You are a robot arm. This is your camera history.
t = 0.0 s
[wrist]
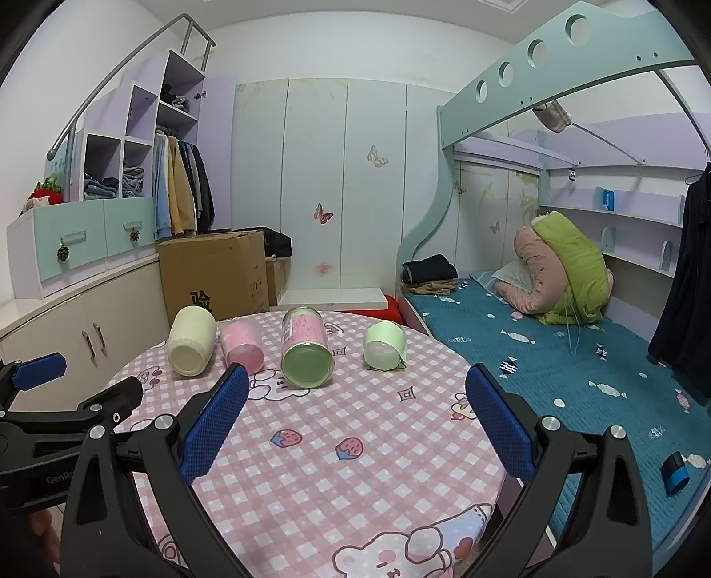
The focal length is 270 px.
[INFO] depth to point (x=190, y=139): 1356 mm.
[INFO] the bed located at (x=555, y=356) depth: 838 mm.
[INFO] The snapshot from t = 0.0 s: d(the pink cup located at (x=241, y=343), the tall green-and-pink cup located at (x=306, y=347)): 94 mm.
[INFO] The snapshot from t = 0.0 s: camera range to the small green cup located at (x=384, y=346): 360 mm.
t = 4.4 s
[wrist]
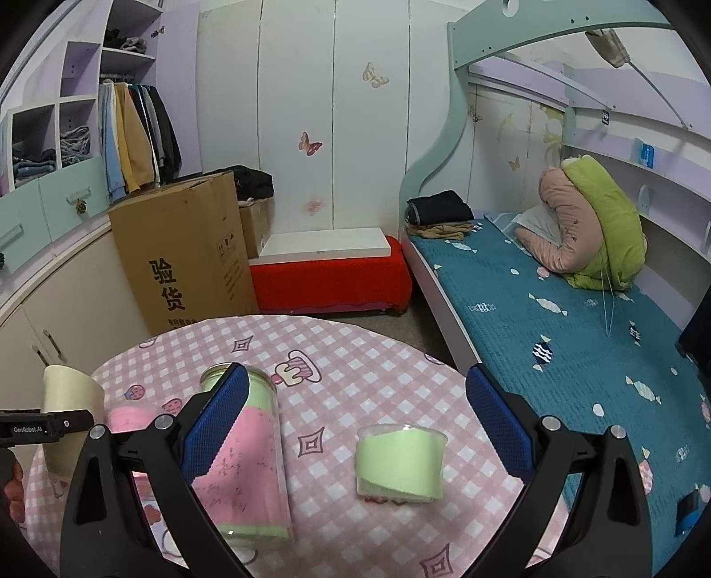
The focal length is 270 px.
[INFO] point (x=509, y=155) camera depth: 1307 mm.
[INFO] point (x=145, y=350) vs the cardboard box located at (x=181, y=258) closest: Point (x=145, y=350).
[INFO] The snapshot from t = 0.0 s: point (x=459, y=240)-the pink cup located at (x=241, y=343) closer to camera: The pink cup located at (x=241, y=343).
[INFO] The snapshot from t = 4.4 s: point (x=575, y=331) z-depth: 673 mm.
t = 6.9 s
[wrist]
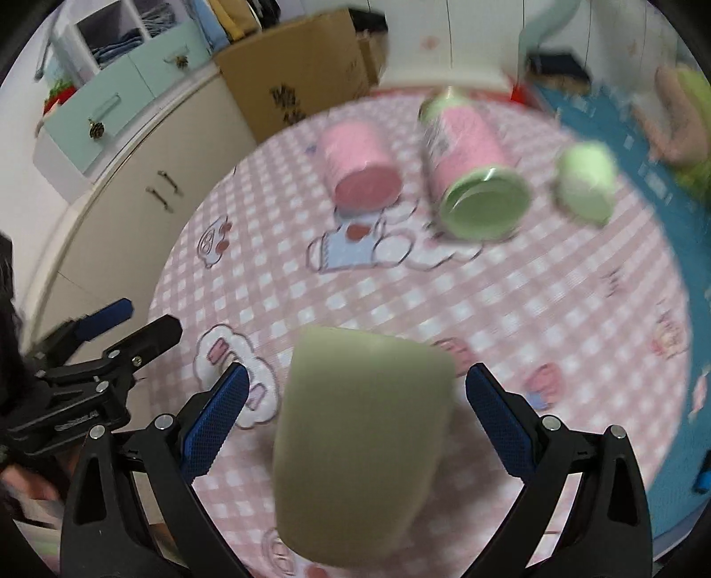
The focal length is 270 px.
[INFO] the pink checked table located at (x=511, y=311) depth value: 160 mm.
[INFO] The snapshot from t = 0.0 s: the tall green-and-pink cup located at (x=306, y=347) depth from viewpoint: 318 mm.
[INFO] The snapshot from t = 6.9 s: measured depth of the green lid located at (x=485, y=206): 155 mm.
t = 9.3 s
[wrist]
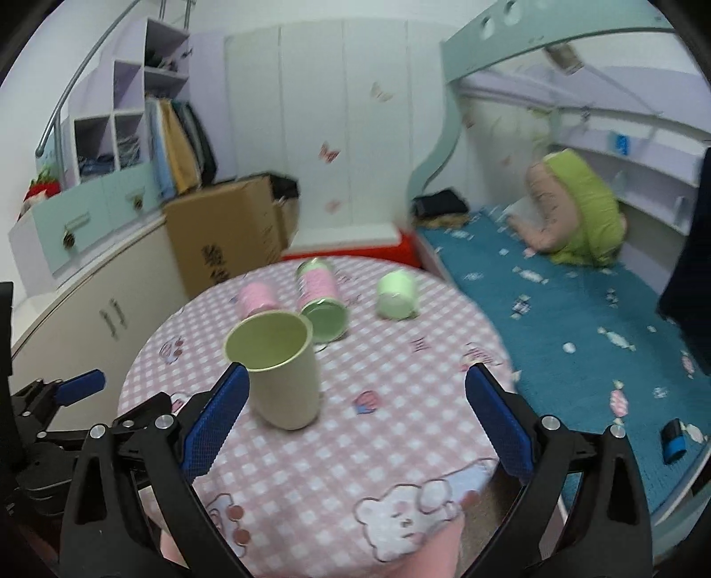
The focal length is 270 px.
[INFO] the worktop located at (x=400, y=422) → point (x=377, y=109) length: 1669 mm.
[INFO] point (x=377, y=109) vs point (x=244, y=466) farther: Point (x=377, y=109).
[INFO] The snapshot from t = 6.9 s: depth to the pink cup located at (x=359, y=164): 180 mm.
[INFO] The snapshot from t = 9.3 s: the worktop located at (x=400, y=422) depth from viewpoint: 250 mm.
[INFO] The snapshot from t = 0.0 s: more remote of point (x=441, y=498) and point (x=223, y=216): Point (x=223, y=216).
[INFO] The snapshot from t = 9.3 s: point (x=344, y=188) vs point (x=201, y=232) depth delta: 626 mm.
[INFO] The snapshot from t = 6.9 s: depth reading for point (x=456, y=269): 184 mm.
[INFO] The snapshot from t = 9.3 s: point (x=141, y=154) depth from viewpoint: 911 mm.
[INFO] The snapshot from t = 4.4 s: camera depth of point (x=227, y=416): 86 mm.
